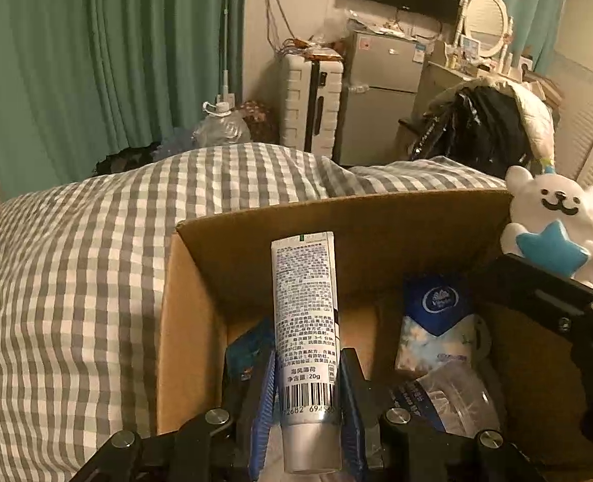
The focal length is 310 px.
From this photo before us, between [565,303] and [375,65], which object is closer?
[565,303]

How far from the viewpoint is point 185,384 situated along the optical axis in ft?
0.42

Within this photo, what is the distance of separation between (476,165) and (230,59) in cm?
147.0

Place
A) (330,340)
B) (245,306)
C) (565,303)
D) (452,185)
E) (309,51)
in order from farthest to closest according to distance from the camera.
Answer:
(309,51), (452,185), (245,306), (330,340), (565,303)

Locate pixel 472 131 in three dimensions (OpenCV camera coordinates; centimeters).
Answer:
(59.3, -39.3, 90.7)

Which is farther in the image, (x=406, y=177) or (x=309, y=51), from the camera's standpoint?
(x=309, y=51)

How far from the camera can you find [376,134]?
163.1 centimetres

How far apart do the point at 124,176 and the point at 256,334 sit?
260mm

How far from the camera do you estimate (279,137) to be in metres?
1.67

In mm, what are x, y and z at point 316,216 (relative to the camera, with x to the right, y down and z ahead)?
(10, -12, 157)

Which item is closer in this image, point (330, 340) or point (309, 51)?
point (330, 340)

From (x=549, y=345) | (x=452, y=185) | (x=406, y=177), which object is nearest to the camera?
(x=549, y=345)

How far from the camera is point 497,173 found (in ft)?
3.02

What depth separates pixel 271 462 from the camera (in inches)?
5.11

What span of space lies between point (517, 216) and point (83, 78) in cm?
201.3

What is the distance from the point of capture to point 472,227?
0.17 m

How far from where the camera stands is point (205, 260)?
0.560 ft

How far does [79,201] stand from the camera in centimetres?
32.7

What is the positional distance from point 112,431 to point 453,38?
88.45 inches

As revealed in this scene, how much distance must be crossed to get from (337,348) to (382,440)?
0.05 meters

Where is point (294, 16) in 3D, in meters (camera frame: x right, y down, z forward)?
(-0.021, -1.293, 1.454)

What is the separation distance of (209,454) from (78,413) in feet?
0.51

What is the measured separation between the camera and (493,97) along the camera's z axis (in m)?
0.83
